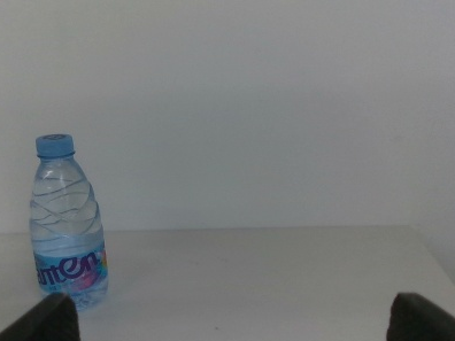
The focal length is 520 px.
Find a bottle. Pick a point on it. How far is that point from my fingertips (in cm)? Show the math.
Where the fingertips would meet: pixel (235, 325), depth ≈ 11.9 cm
Bottle: pixel (67, 235), depth ≈ 46.8 cm
Ahead = object depth - fingertip depth = 46.8 - 11.9 = 34.9 cm
Right of the fingertips ≈ -13.2 cm
Down from the fingertips ≈ 1.2 cm
Straight-line distance = √(ahead² + right² + down²) = √(34.9² + (-13.2)² + 1.2²) = 37.3 cm
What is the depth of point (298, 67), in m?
0.590
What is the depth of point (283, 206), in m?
0.653
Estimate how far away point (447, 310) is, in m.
0.463
